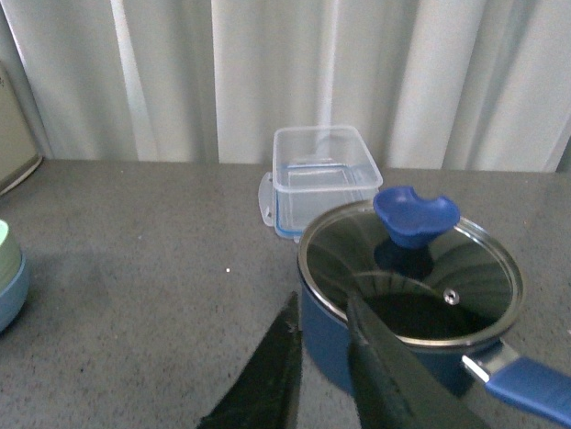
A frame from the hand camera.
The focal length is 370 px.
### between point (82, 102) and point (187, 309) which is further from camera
Point (82, 102)

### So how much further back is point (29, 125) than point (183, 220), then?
About 136 mm

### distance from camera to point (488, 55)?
About 554 mm

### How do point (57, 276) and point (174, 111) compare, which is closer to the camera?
Point (57, 276)

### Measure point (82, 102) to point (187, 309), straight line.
About 462 mm

